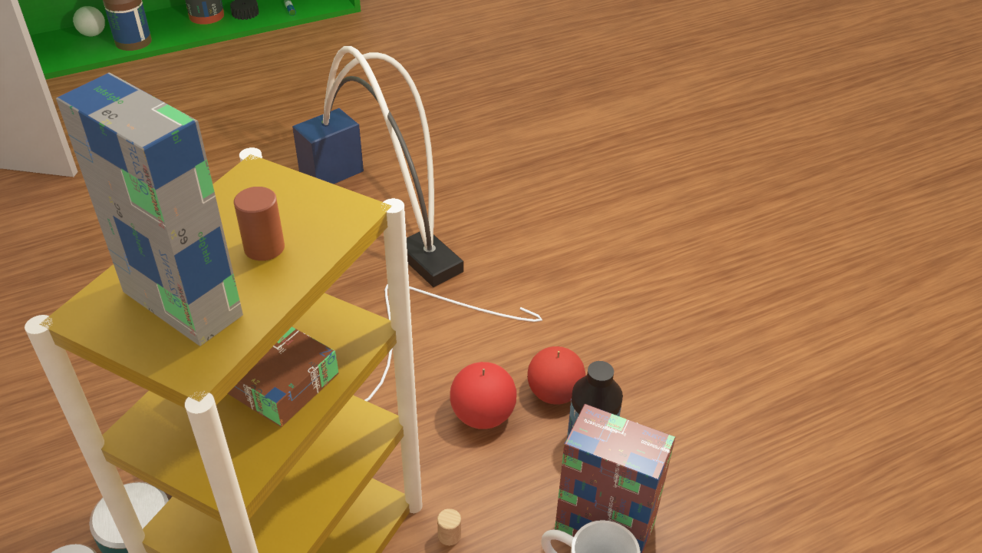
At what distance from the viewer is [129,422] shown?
2.625 feet

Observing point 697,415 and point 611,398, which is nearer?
point 611,398

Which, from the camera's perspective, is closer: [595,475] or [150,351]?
[150,351]

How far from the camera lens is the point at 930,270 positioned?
1407mm

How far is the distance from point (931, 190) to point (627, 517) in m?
0.894

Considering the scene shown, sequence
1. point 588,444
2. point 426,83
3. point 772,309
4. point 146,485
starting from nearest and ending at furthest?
point 588,444, point 146,485, point 772,309, point 426,83

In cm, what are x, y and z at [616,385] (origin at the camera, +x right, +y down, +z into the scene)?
(14.5, 12.6, 109.4)

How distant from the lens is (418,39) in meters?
1.886

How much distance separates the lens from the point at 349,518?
1.063 m

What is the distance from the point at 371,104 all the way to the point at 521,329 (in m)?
0.614

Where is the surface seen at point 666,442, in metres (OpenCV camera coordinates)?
(0.180, 0.170, 0.969)

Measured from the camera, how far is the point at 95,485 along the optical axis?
3.643 feet

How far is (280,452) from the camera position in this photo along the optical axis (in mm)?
780

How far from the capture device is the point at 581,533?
98.6cm

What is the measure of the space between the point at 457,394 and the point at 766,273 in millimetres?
536

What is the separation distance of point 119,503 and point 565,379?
54.1 cm

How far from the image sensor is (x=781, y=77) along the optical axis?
1803 millimetres
